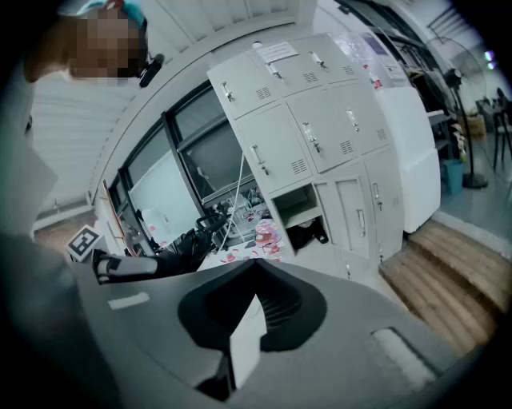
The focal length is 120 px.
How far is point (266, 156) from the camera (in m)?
0.601
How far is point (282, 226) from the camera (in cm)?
68.4
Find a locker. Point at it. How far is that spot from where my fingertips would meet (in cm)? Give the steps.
Where the fingertips would meet: pixel (248, 259), depth ≈ 10.7 cm
Locker: pixel (278, 162), depth ≈ 60.0 cm
Forward = object depth - fingertip depth = 60.0 - 10.7 = 49.3 cm
Right of the fingertips ≈ 11.8 cm
Down from the fingertips ≈ -25.6 cm
Distance = √(forward² + right² + down²) = √(49.3² + 11.8² + (-25.6)²) = 56.8 cm
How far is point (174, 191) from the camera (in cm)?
160.5
